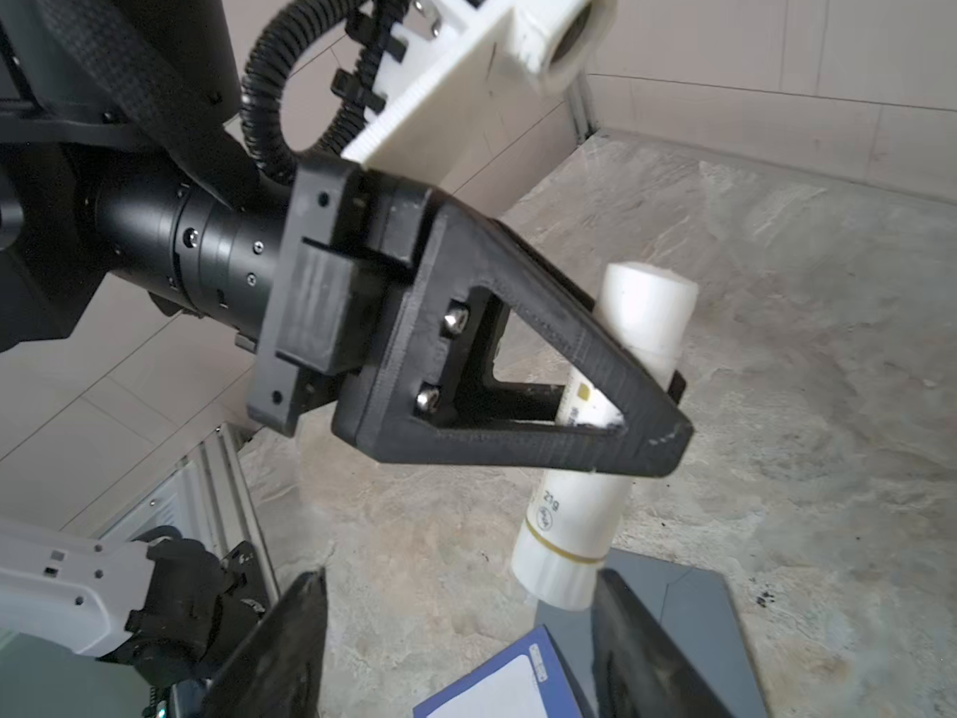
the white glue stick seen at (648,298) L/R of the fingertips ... right
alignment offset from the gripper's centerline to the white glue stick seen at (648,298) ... 5.3cm to the right; 3.9cm up
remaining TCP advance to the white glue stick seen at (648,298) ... 4.9cm
